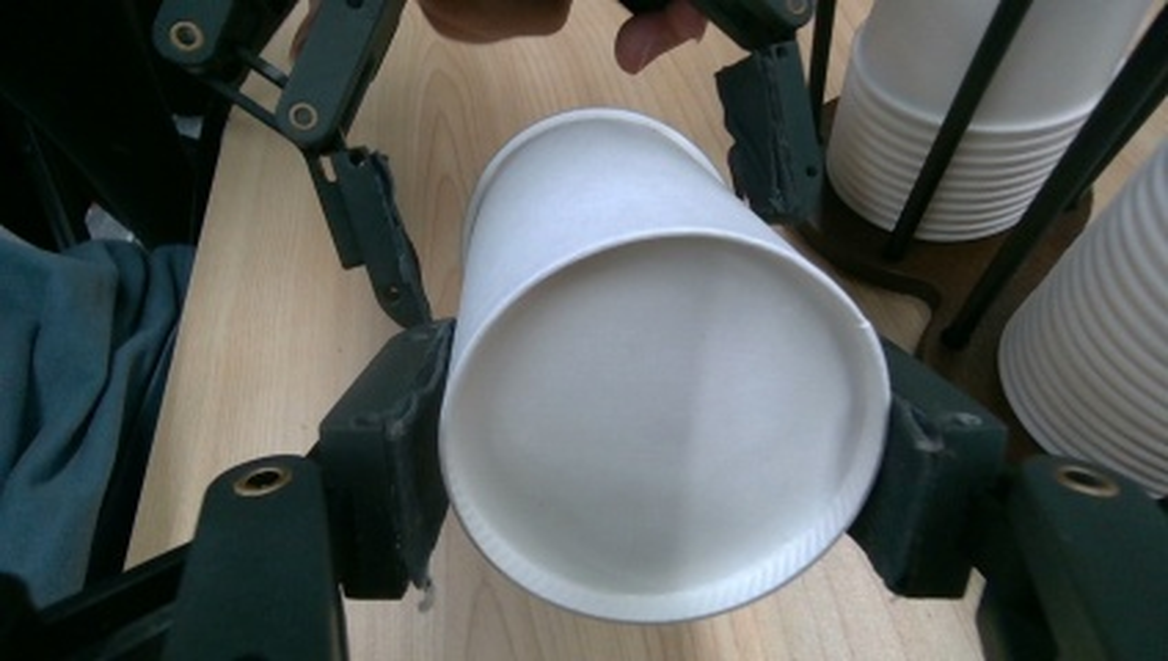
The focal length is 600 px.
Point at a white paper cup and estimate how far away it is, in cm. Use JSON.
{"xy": [668, 406], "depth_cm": 7.3}
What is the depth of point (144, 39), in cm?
33.8
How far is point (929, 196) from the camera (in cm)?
18.2
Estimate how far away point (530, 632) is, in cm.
17.5
